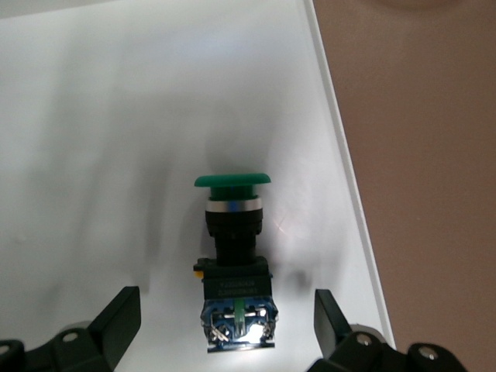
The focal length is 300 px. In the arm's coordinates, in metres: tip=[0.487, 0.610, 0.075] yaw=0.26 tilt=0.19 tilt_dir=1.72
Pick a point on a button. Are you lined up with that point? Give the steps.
Button: at (233, 260)
Going straight down, the gripper lands at: (230, 296)
Error right in the image ≈ 0.002 m
Error up in the image ≈ 0.021 m
Image right, in the arm's axes = (cos(yaw), sin(yaw)) = (cos(0.26), sin(0.26)) = (0.966, 0.257)
Image up, in the arm's axes = (-sin(yaw), cos(yaw)) = (-0.257, 0.966)
Move = error right × image right + error up × image up = 0.002 × (0.966, 0.257) + 0.021 × (-0.257, 0.966) = (-0.003, 0.021) m
New position = tip + move = (0.487, 0.610) + (-0.003, 0.021) = (0.484, 0.631) m
Distance to move = √((-0.003)² + 0.021²) = 0.021 m
Lined up (within 0.02 m)? 0.021 ≥ 0.02, so no
